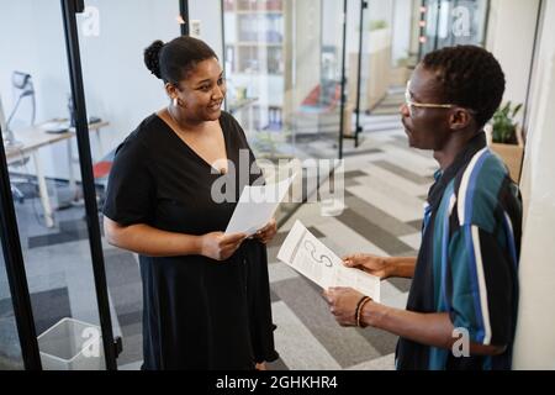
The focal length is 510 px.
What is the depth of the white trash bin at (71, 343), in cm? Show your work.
Endpoints: (37, 342), (102, 342)
True size ≈ 27.6 cm
Size in the image = 102 − 37 = 65 px
Depth = focal length × true size ÷ size in the image = 510 × 27.6 ÷ 65 = 216.6 cm
